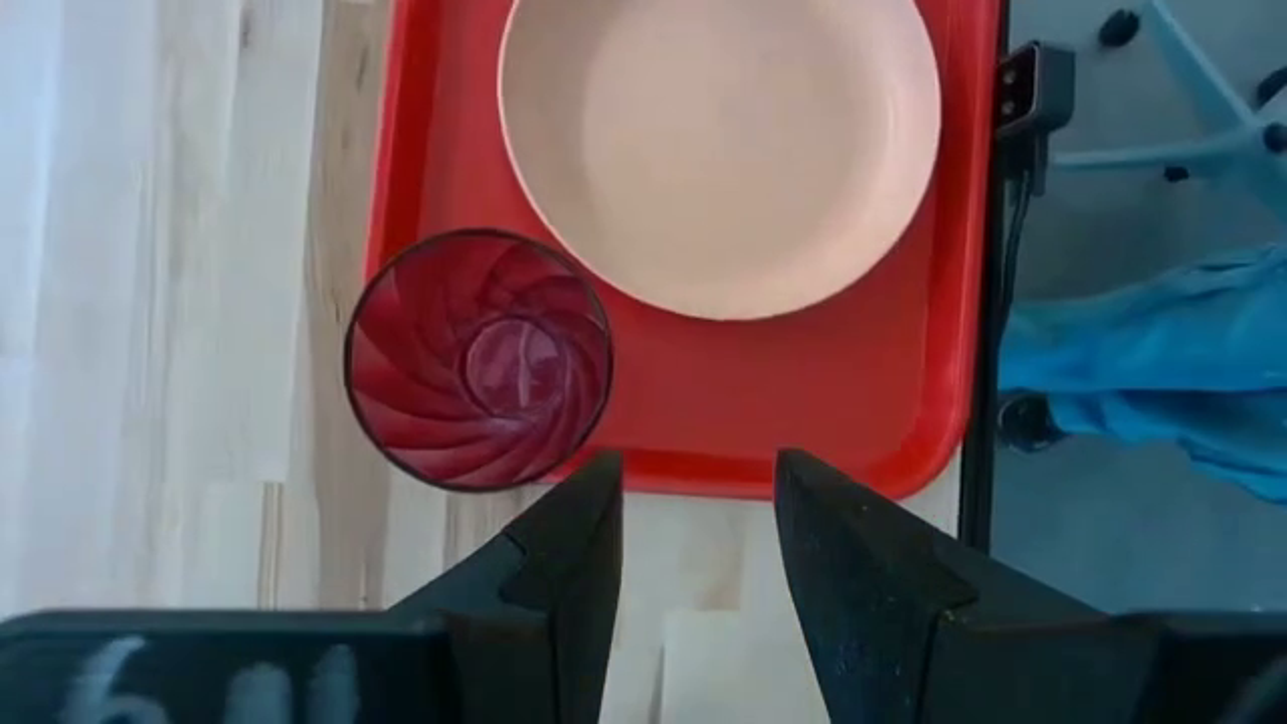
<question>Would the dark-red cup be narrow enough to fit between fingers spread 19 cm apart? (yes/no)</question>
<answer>yes</answer>
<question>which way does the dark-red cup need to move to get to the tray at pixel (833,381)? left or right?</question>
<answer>right</answer>
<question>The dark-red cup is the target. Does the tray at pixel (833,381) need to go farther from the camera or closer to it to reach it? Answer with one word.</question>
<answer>closer</answer>
